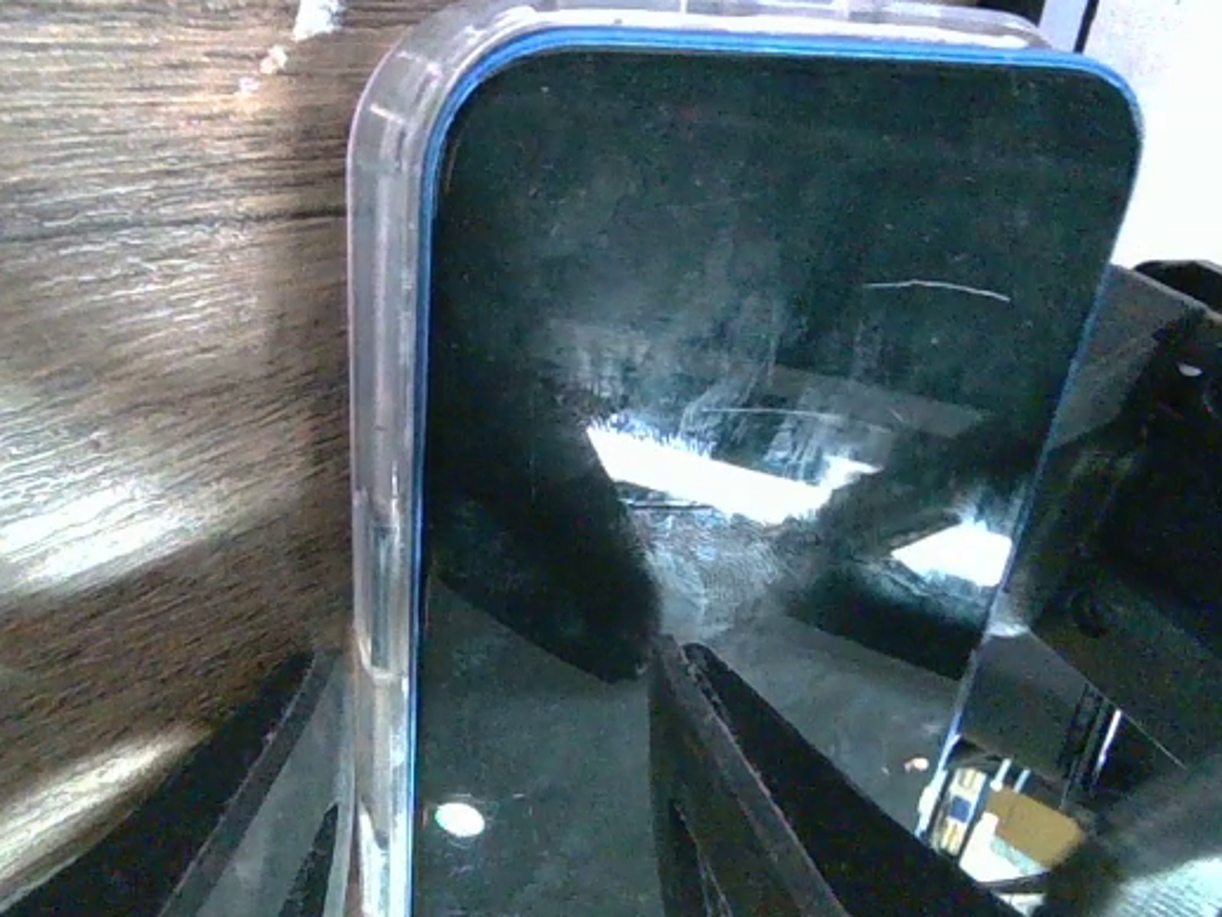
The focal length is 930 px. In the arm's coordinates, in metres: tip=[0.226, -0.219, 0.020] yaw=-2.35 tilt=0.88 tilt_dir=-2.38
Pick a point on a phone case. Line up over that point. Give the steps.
Phone case: at (372, 502)
Where the gripper would land: (495, 699)
Offset right in the image ≈ -0.006 m
Offset up in the image ≈ 0.023 m
Image right, in the arm's axes = (cos(yaw), sin(yaw)) = (cos(-2.35), sin(-2.35)) = (-0.703, -0.711)
Image up, in the arm's axes = (-sin(yaw), cos(yaw)) = (0.711, -0.703)
Move = offset right × image right + offset up × image up = -0.006 × (-0.703, -0.711) + 0.023 × (0.711, -0.703) = (0.021, -0.012) m
New position = tip + move = (0.226, -0.219) + (0.021, -0.012) = (0.247, -0.231) m
Distance to move = √(0.021² + (-0.012)²) = 0.024 m
Lined up already (within 0.02 m)? 0.024 ≥ 0.02, so no
